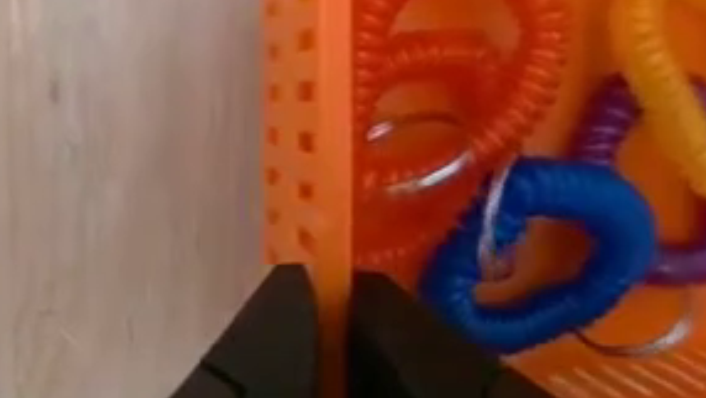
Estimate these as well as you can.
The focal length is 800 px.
Q: what is the distance from camera to the spot at pixel x=657, y=208 minus the distance to the spot at pixel x=346, y=260
A: 95mm
Q: The spot at pixel x=467, y=55 is how far from the camera?
A: 157mm
Q: How far does the spot at pixel x=386, y=241 lie from the point of view of this shot?
A: 157mm
Q: Tell me the distance from the viewpoint to the spot at pixel x=287, y=82.
A: 118mm
Q: How far away from the viewer does the spot at pixel x=230, y=102 sit?
A: 162mm
